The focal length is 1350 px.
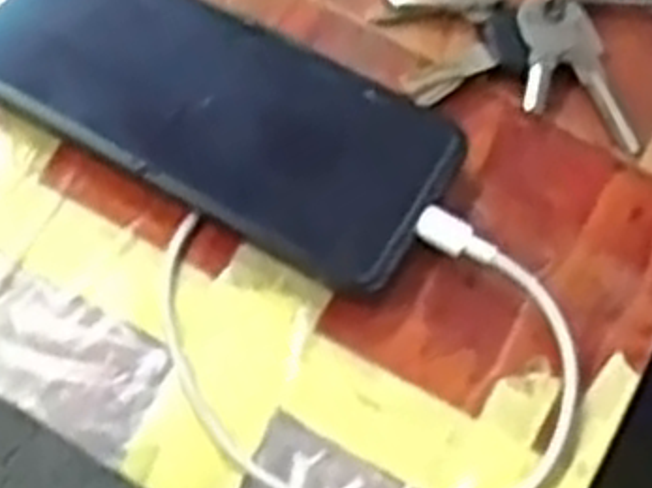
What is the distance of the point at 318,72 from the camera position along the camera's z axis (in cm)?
47.5

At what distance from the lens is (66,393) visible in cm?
41.4

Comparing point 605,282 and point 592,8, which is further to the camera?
point 592,8

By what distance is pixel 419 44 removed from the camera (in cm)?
50.9

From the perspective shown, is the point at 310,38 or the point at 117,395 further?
the point at 310,38

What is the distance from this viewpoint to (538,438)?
0.430 m

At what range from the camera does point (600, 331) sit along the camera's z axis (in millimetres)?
456

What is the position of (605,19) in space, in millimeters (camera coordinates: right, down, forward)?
(105, -85, 523)

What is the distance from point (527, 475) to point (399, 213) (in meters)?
0.093

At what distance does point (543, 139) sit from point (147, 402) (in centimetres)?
17.9

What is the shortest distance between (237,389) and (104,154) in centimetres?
9.3

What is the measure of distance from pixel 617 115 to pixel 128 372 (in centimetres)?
20.5

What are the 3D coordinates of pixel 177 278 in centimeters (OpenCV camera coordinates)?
(-4.9, 1.1, 44.1)

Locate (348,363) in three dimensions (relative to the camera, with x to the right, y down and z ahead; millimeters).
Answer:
(7, 38, 435)

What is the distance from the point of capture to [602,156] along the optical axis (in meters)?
0.494

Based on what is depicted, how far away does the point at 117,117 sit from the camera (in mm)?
457

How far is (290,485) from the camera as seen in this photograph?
1.338 feet

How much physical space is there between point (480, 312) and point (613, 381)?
1.87 inches

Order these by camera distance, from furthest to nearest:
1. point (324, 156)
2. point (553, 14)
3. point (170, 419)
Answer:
point (553, 14) > point (324, 156) > point (170, 419)

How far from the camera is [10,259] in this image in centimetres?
43.4

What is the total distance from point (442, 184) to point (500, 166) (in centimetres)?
3.5

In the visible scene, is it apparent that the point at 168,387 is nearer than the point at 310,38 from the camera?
Yes

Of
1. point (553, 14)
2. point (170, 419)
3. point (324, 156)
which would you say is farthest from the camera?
point (553, 14)
